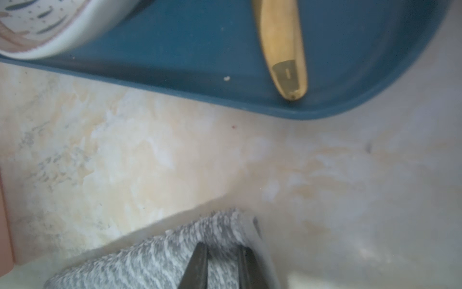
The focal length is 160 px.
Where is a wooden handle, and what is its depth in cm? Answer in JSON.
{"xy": [282, 50], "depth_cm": 6.8}
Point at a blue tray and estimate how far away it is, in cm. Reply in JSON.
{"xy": [175, 75], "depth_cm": 9.4}
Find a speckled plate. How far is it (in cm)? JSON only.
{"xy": [37, 29], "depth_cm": 9.4}
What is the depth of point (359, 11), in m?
0.061
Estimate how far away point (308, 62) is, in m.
0.070
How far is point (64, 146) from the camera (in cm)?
14.7
